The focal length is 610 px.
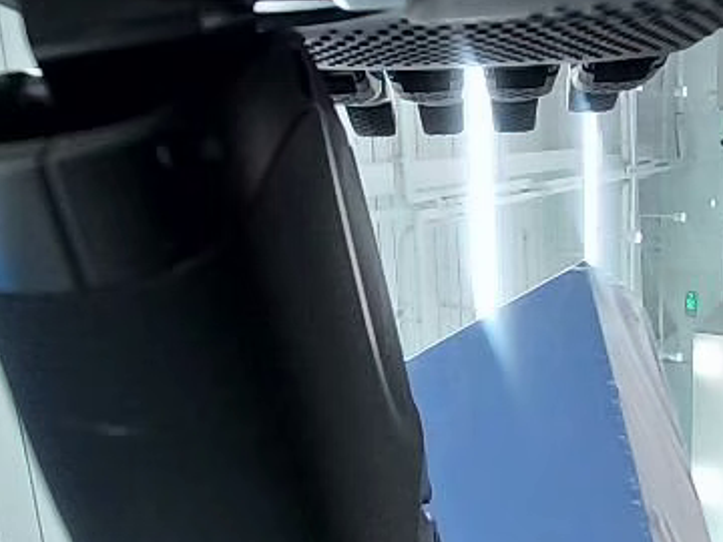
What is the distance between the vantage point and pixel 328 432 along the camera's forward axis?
58 mm

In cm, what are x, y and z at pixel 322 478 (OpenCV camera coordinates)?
(-0.3, 1.8, 5.7)

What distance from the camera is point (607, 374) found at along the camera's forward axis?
0.669ft

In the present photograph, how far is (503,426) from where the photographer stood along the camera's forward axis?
0.719ft

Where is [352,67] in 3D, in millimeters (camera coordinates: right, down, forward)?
(-1, -33, 95)

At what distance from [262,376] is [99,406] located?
0.012m

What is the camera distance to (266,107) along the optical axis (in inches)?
2.05

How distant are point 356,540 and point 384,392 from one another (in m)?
0.015

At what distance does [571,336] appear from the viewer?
21.7 centimetres

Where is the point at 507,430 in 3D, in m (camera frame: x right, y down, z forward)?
(0.053, 0.058, 0.219)

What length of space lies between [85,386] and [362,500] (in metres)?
0.028

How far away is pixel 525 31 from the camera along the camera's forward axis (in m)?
0.081

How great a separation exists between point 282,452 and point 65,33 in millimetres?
38

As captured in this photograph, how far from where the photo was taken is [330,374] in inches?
2.34

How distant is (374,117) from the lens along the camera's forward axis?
0.143 metres

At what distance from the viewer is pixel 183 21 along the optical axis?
48mm
